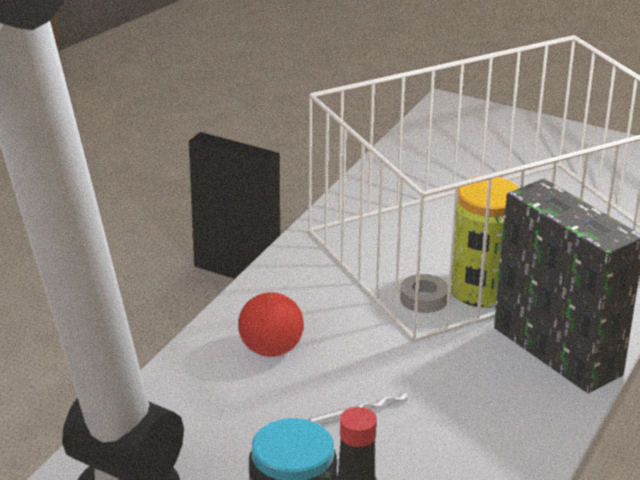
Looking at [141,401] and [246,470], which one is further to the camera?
[246,470]

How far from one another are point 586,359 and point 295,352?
347mm

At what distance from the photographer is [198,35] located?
4422 millimetres

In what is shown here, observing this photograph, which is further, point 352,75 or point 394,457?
point 352,75

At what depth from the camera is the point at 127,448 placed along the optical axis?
4.555ft

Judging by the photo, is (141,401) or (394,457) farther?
(394,457)

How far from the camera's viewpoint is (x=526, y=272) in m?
1.69

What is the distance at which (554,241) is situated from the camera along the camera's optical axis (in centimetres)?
162.7

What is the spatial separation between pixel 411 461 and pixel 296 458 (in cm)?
25.7

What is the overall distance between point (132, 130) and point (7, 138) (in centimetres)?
275.5

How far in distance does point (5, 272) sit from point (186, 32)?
1392 millimetres

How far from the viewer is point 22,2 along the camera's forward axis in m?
1.05

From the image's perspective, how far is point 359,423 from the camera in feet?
3.76

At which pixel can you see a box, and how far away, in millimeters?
(567,283), 1631 millimeters

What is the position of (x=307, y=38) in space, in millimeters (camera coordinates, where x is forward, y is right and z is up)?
(4412, -39, 623)

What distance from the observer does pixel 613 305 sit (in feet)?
5.29

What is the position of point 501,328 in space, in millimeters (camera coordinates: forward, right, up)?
(1761, 224, -109)

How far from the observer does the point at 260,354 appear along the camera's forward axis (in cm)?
169.9
